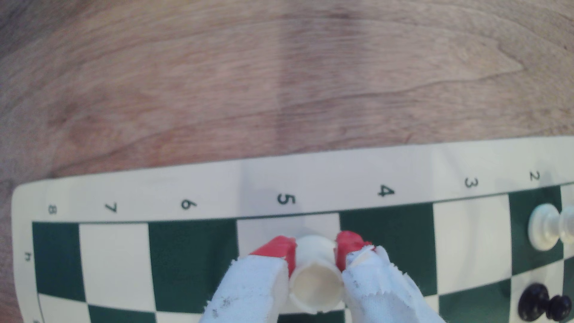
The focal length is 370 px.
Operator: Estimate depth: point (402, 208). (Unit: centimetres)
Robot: 13.5 centimetres
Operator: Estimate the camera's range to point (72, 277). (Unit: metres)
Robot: 0.129 metres
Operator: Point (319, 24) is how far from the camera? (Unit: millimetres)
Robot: 151 millimetres
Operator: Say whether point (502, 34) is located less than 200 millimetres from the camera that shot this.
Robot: Yes
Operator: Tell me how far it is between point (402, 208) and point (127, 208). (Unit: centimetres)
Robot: 10.9 centimetres
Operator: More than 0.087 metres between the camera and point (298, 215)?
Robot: Yes
